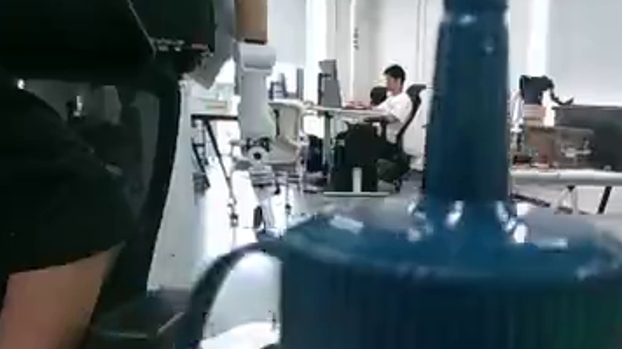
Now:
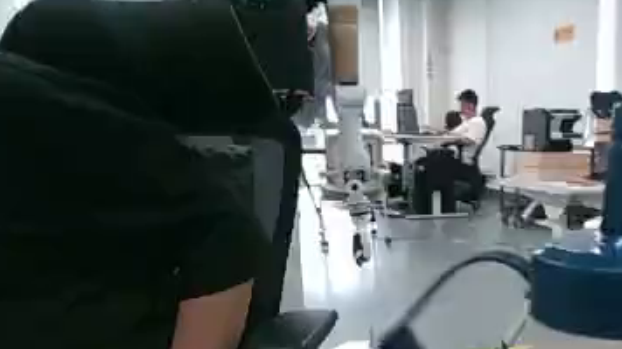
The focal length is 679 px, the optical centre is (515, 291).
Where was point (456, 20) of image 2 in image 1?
out of view
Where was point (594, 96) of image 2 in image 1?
[524, 81]
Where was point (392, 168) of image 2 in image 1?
[311, 141]
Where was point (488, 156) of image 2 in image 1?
[412, 135]
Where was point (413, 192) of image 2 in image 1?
[332, 168]
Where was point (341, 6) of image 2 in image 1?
out of view
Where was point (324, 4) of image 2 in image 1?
out of view
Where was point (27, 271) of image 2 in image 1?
out of view
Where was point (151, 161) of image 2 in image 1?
out of view
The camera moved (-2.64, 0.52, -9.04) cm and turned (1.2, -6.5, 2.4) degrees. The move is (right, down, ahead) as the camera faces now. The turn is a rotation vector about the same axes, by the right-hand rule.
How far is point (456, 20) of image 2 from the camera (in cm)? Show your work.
In image 1: out of view, so can't triangulate
Depth by eye ≈ 659.9 cm
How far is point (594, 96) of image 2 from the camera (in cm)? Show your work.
In image 1: (524, 81)
Lens distortion: small
Corrected for the turn = (524, 81) rotated by (-1.2, 6.5, -2.4) degrees = (593, 93)
Shift in y = 93 − 96 = -3 px, too small to triangulate
Depth by eye ≈ 475.6 cm
